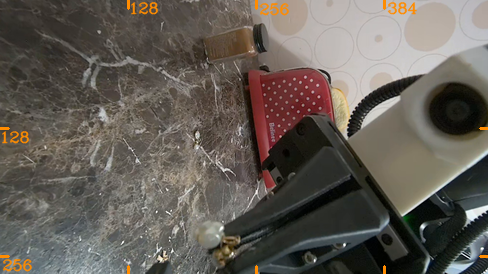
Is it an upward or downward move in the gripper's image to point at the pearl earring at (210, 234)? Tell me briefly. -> Move the hand up.
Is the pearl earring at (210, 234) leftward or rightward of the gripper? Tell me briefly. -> Pretty sure it's left.
